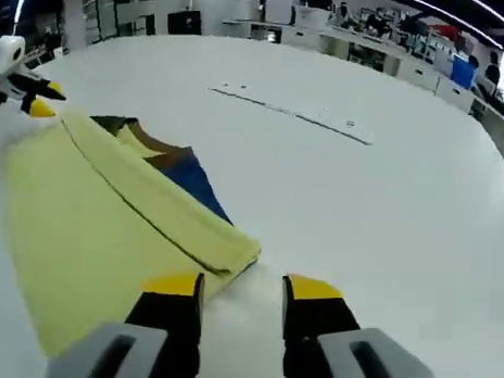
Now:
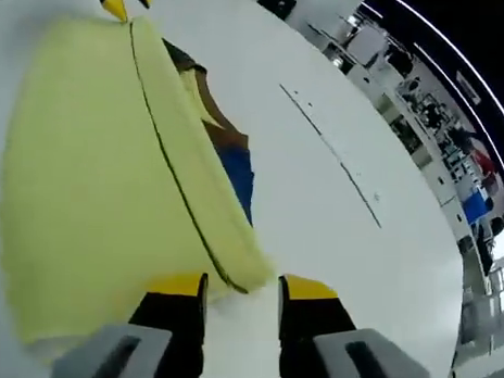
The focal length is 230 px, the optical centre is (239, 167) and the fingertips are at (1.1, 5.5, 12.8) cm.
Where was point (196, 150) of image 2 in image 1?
[148, 184]
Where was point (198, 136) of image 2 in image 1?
[144, 171]
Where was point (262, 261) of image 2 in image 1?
[243, 240]
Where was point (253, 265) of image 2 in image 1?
[238, 247]
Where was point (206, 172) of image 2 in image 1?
[164, 195]
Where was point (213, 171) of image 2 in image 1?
[169, 191]
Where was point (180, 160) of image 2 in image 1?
[139, 197]
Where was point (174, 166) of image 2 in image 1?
[136, 205]
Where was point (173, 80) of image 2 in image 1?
[111, 143]
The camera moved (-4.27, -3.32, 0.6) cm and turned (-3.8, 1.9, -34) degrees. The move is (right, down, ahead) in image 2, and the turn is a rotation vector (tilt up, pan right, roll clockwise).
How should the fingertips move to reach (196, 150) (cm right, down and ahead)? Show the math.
In image 1: (148, 184)
Lens distortion: too large to triangulate
Depth ≈ 18.0 cm
Right of the camera = (x - centre x) · depth / focal length = (196 - 239) · 18.0 / 230 = -3.4 cm
Down from the camera = (y - centre y) · depth / focal length = (150 - 167) · 18.0 / 230 = -1.3 cm
Offset = (right, down, depth) - fingertips = (-3.4, -1.3, 18.0) - (1.1, 5.5, 12.8) = (-4.5, -6.8, 5.2) cm
Between the fingers? no
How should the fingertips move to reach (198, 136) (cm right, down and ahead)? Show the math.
In image 1: (144, 171)
Lens distortion: too large to triangulate
Depth ≈ 19.1 cm
Right of the camera = (x - centre x) · depth / focal length = (198 - 239) · 19.1 / 230 = -3.4 cm
Down from the camera = (y - centre y) · depth / focal length = (136 - 167) · 19.1 / 230 = -2.6 cm
Offset = (right, down, depth) - fingertips = (-3.4, -2.6, 19.1) - (1.1, 5.5, 12.8) = (-4.5, -8.1, 6.3) cm
Between the fingers? no
